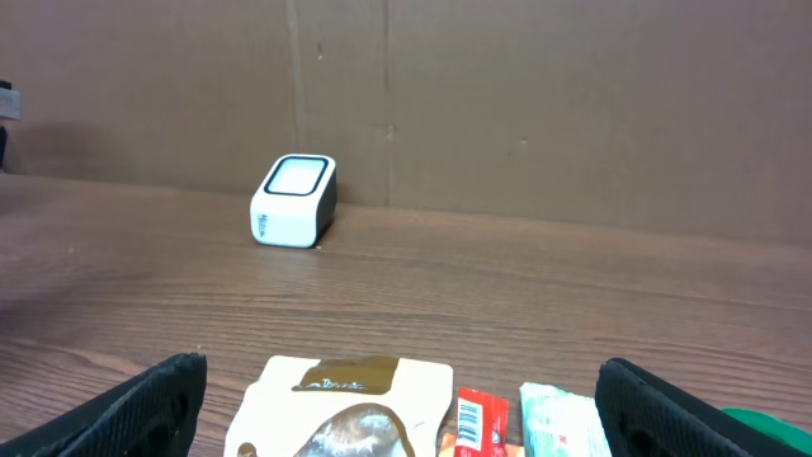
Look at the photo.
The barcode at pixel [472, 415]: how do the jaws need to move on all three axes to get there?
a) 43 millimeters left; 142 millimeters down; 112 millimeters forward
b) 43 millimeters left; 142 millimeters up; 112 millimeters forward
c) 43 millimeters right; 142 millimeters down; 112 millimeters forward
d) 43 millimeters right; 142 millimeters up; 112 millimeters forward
c)
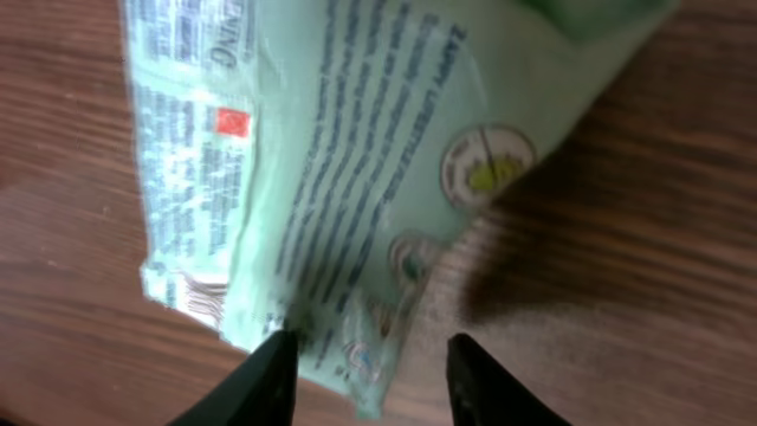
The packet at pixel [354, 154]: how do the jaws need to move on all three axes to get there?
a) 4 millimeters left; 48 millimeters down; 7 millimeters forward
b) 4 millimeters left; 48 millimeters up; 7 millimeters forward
b)
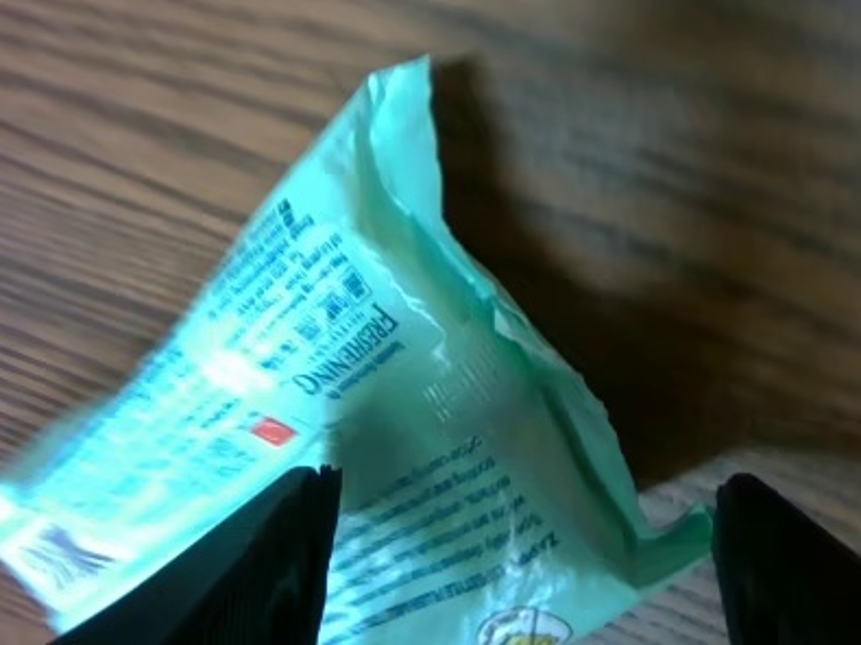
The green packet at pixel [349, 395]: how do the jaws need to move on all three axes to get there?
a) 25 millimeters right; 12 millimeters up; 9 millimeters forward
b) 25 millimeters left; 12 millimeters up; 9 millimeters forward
b)
